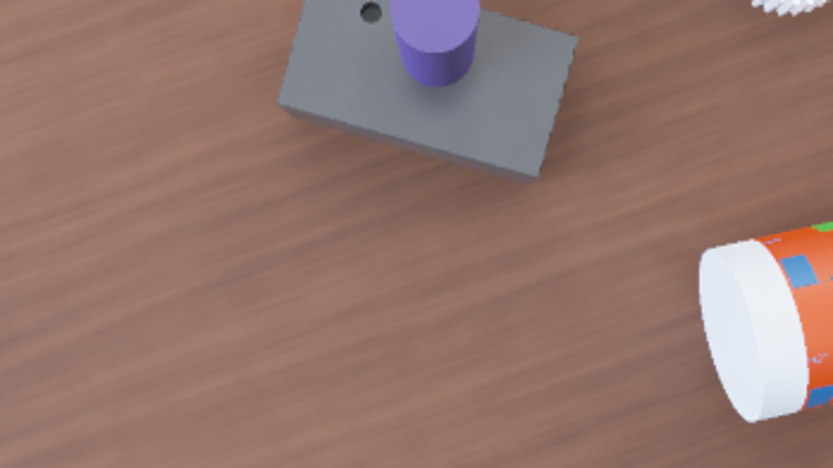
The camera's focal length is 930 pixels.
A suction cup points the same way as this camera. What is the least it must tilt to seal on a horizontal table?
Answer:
2 degrees
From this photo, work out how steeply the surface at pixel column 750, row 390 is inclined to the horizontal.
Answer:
90 degrees
